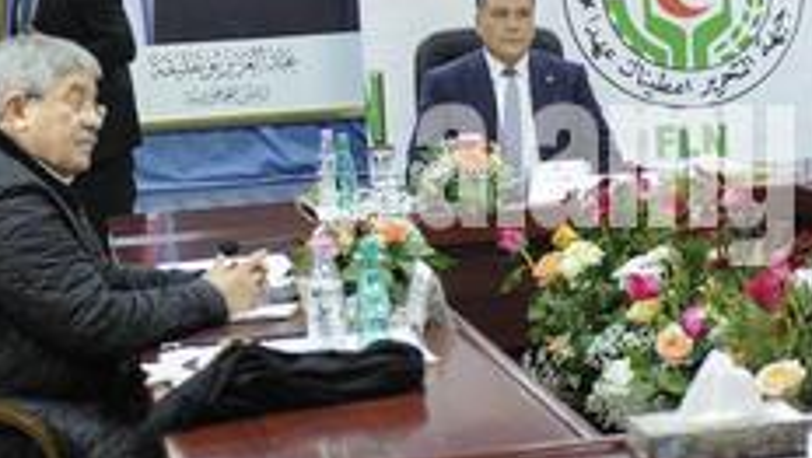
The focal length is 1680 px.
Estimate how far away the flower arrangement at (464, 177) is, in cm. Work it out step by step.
Edge pixels: (410, 180), (517, 180)
True span ≈ 24.5 cm
Apparent span = 517 − 410 = 107 px
Depth = focal length × true span / apparent span = 1680 × 24.5 / 107 = 384.7 cm
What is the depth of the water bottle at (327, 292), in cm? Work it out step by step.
Edge pixels: (320, 224), (326, 345)
True span ≈ 18.9 cm
Apparent span = √((326 − 320)² + (345 − 224)²) = 121 px
Depth = focal length × true span / apparent span = 1680 × 18.9 / 121 = 262.4 cm
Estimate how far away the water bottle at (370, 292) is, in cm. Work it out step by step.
Edge pixels: (371, 233), (374, 338)
True span ≈ 16.3 cm
Apparent span = √((374 − 371)² + (338 − 233)²) = 105 px
Depth = focal length × true span / apparent span = 1680 × 16.3 / 105 = 260.8 cm
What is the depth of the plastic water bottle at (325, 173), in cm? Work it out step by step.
Edge pixels: (325, 128), (327, 214)
True span ≈ 18.6 cm
Apparent span = √((327 − 325)² + (214 − 128)²) = 86 px
Depth = focal length × true span / apparent span = 1680 × 18.6 / 86 = 363.3 cm
